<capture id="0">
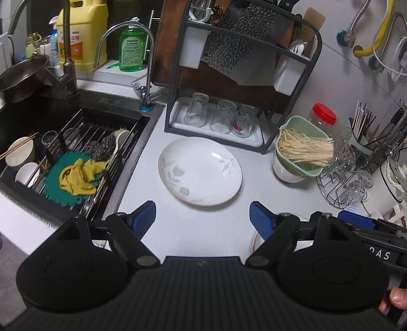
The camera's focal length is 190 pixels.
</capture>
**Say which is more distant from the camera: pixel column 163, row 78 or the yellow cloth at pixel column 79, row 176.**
Looks like pixel column 163, row 78.

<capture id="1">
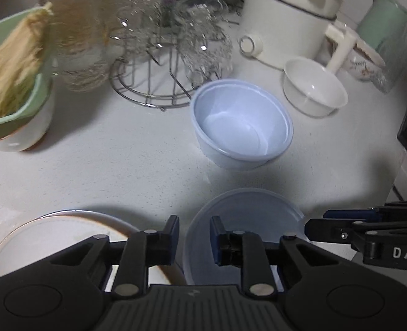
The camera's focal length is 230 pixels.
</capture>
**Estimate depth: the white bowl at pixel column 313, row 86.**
Around 35.9cm.

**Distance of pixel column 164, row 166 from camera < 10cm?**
no

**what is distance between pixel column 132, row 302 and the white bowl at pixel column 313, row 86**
Estimated: 41.4cm.

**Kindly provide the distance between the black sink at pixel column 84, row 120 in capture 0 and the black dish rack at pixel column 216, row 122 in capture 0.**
That's roughly 43.5cm.

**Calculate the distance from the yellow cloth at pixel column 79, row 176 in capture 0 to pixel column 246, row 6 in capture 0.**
Straight line: 52.7cm.

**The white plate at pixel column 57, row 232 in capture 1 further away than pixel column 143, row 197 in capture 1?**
no

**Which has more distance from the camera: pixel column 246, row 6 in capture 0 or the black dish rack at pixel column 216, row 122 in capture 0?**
The black dish rack at pixel column 216, row 122 in capture 0 is further away.

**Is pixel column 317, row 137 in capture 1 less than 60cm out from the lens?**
yes

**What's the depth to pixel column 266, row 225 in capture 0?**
Approximately 11.0cm.

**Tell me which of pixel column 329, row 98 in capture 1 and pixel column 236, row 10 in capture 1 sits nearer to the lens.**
It's pixel column 329, row 98 in capture 1.

